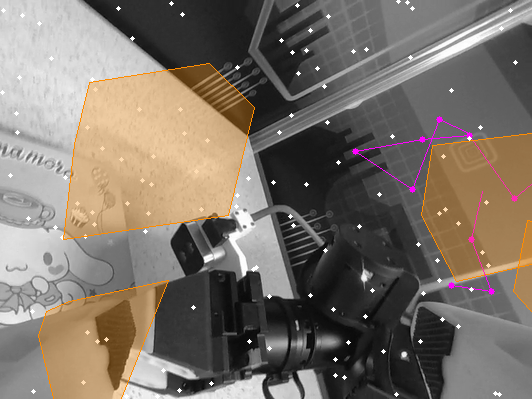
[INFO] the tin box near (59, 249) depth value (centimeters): 21
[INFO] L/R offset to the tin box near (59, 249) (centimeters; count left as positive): +14
